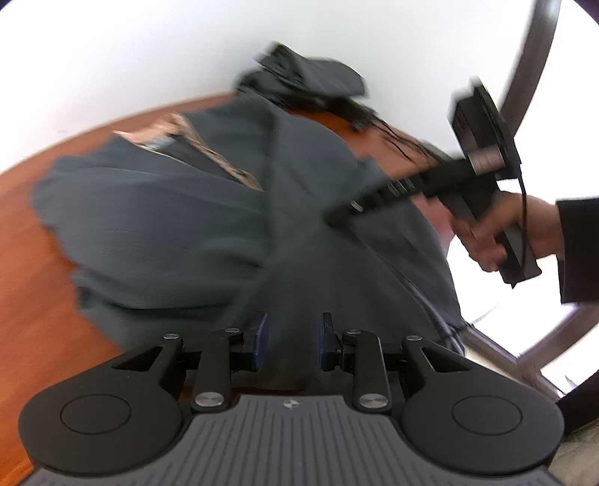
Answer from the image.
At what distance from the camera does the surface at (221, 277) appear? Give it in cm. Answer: about 23.7 cm
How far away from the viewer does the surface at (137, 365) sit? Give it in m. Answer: about 0.073 m
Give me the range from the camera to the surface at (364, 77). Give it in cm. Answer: about 78.2 cm
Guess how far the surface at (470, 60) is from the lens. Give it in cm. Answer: about 56.0 cm
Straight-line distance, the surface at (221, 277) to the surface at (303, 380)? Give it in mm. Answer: about 112 mm
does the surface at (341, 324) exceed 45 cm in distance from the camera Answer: no
